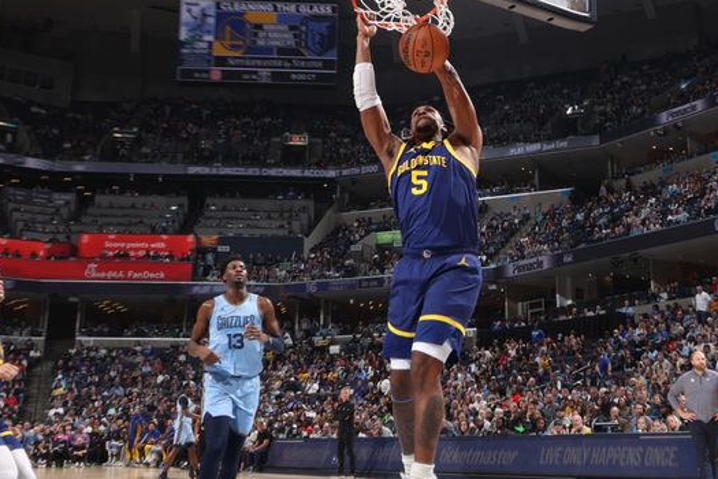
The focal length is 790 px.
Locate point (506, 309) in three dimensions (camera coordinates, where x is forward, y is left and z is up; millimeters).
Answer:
(36158, -6798, -3233)

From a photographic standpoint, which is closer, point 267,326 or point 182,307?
point 267,326

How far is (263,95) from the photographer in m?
45.2

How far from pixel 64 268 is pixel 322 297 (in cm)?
1145

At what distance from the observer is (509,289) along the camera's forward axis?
118 feet

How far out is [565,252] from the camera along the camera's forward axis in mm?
29447

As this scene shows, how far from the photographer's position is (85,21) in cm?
4283

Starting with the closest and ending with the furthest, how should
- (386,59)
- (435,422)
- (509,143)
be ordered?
(435,422), (509,143), (386,59)

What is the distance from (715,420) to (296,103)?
3717cm

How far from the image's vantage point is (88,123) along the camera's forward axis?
140 feet

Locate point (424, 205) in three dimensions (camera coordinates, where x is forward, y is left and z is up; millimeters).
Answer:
(4429, -370, 189)

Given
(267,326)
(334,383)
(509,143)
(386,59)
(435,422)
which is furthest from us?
(386,59)

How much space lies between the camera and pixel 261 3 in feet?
119

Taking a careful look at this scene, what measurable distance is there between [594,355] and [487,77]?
74.5 feet

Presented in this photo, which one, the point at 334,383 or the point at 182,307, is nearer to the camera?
the point at 334,383

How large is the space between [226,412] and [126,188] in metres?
37.6

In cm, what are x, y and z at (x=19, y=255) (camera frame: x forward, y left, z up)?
(3542, 1477, -67)

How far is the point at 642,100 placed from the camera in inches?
1352

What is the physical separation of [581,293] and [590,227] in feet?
17.6

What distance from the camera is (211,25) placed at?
36078mm

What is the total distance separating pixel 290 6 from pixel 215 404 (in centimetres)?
3256

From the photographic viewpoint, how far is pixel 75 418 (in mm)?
30807
